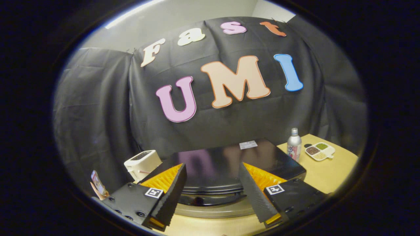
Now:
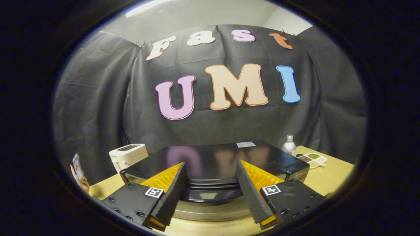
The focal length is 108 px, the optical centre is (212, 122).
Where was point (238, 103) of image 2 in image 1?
[240, 98]
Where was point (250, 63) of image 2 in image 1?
[245, 56]
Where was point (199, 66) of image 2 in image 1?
[195, 65]
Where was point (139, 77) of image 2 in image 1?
[138, 85]
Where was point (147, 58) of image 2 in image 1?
[141, 65]
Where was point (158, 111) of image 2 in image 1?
[163, 116]
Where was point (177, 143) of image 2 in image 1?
[186, 144]
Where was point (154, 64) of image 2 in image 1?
[150, 70]
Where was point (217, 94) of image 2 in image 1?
[216, 92]
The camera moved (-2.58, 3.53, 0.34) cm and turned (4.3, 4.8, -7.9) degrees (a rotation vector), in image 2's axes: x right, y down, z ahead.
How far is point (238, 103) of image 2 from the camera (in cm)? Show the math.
Match in image 1: (240, 98)
Lens distortion: small
Without the rotation = (240, 98) rotated by (-4.3, -4.8, 7.9) degrees = (233, 110)
Shift in y = 110 - 103 = 7 px, too small to triangulate
Estimated depth: about 60.3 cm
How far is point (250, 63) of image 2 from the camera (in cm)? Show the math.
Match in image 1: (245, 56)
Lens distortion: too large to triangulate
Estimated depth: about 57.6 cm
